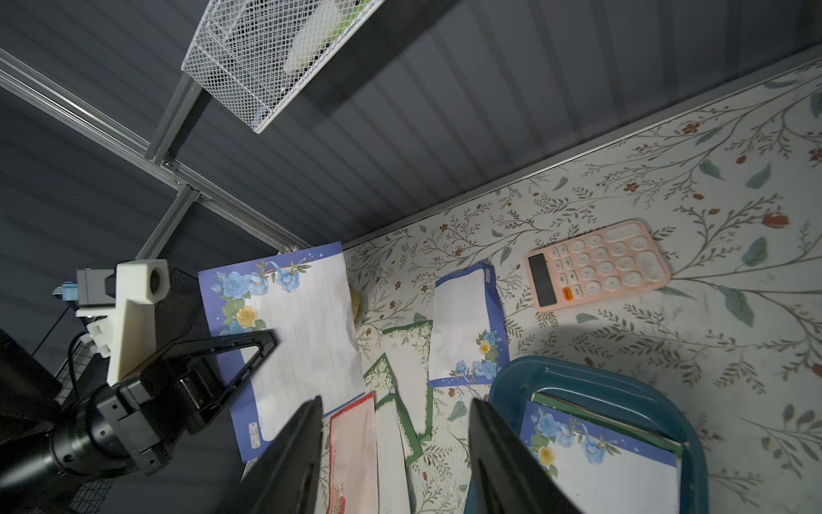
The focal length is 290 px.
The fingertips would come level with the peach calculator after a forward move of 24 centimeters.
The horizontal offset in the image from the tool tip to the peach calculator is 25 centimeters right.
